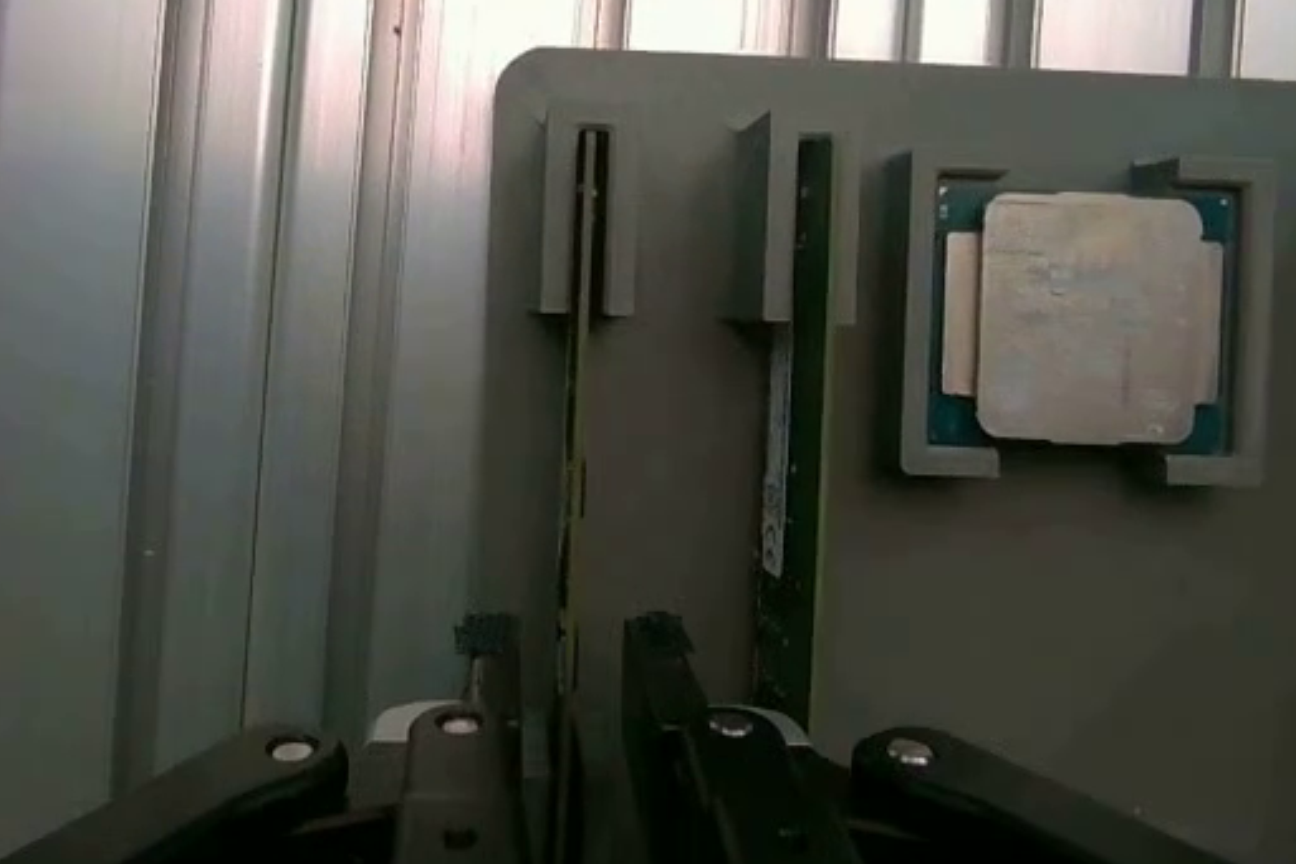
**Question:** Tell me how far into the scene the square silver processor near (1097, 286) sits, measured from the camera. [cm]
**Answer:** 17

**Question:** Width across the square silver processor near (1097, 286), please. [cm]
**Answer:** 4

